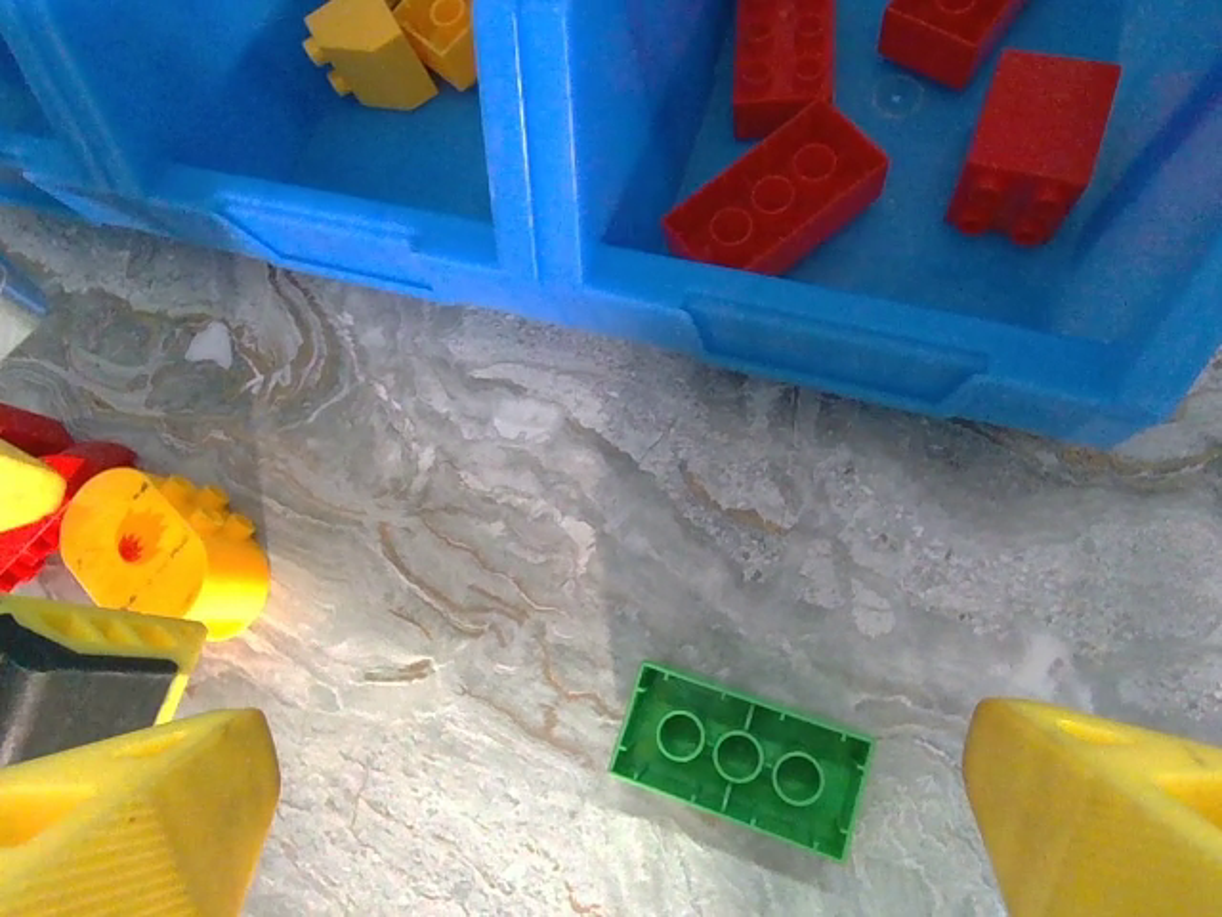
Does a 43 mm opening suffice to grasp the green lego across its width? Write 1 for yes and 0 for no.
1
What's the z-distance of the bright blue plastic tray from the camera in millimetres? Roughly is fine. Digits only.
241
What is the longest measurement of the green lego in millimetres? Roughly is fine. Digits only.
64
